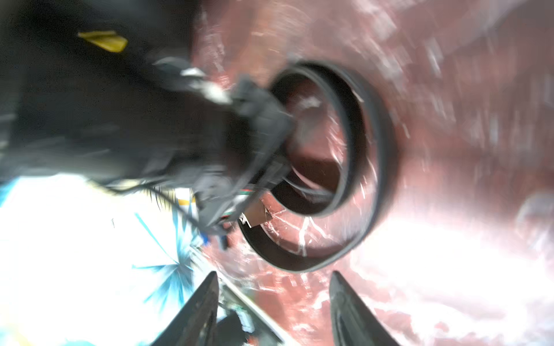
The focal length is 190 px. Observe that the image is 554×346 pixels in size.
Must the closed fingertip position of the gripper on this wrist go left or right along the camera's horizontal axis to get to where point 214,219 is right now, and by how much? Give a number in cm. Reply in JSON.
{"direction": "left", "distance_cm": 4.5}

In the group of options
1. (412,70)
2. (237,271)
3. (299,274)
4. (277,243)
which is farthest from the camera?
(237,271)

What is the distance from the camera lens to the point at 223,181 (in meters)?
0.128

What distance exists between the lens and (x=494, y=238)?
0.120m

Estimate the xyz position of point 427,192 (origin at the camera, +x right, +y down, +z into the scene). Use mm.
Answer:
(114, 15, 143)

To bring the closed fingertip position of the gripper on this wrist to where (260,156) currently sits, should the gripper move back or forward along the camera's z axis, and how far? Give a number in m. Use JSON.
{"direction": "forward", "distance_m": 0.040}

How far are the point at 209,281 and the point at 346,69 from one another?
18.7cm

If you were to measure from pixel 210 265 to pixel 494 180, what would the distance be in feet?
1.755

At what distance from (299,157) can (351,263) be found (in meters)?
0.118

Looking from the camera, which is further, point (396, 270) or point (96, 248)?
point (96, 248)

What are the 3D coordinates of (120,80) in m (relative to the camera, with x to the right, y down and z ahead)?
(-0.055, -0.030, 0.070)

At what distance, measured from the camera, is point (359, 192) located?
18.2cm

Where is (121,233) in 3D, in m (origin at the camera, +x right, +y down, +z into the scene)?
(-0.400, 0.156, 0.516)

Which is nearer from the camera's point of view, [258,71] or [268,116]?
[268,116]

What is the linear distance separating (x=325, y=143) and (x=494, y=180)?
121mm

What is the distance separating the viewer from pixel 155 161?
0.086 meters

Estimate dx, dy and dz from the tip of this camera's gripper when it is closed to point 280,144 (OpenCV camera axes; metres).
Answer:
(0.005, -0.067, 0.038)

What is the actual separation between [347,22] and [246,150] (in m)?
0.145

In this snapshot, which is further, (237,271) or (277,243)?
(237,271)

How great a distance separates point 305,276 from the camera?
0.247 metres

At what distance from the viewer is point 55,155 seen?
0.203 ft

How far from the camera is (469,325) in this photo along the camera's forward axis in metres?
0.133

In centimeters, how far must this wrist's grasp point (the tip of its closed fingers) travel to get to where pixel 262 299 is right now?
28.3

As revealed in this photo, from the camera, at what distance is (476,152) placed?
121mm

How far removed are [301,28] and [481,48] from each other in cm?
15.2

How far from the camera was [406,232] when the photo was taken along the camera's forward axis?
0.156 meters

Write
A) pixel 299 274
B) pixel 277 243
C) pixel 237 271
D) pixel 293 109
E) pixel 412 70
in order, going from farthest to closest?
1. pixel 237 271
2. pixel 277 243
3. pixel 299 274
4. pixel 293 109
5. pixel 412 70
